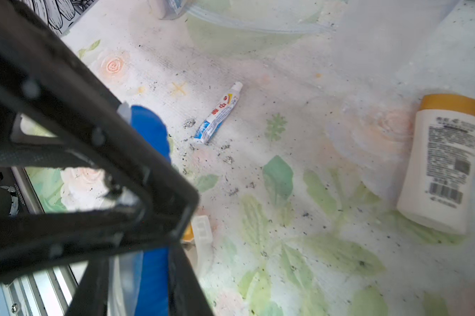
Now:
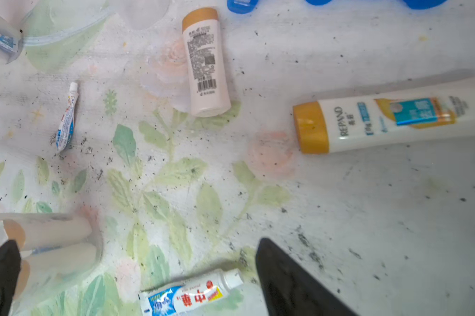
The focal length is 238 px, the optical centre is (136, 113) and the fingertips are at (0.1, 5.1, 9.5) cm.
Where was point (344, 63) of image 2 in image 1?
out of view
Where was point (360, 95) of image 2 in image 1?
out of view
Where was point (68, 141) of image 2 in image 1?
[209, 138]
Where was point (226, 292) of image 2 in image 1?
out of view
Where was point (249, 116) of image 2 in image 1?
out of view
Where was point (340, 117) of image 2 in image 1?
out of view
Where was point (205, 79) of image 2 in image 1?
[447, 185]
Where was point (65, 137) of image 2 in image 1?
[210, 132]
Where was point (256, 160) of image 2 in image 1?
[462, 309]
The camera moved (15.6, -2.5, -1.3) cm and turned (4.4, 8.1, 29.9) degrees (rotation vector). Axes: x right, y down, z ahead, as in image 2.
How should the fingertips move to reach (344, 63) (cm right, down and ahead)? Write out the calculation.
Same point in image 1: out of view, so can't triangulate
Estimated depth ≈ 22.1 cm
Right of the camera ≈ 19.5 cm
Down from the camera ≈ -4.4 cm
Offset = (right, down, depth) - fingertips = (19.5, -4.4, 22.1) - (0.1, 5.1, 9.5) = (19.4, -9.5, 12.6) cm
Between the fingers? no
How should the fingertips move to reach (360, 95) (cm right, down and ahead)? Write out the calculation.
Same point in image 1: out of view, so can't triangulate
Estimated depth ≈ 19.4 cm
Right of the camera ≈ 18.4 cm
Down from the camera ≈ -1.4 cm
Offset = (right, down, depth) - fingertips = (18.4, -1.4, 19.4) - (0.1, 5.1, 9.5) = (18.3, -6.5, 9.9) cm
Between the fingers? no
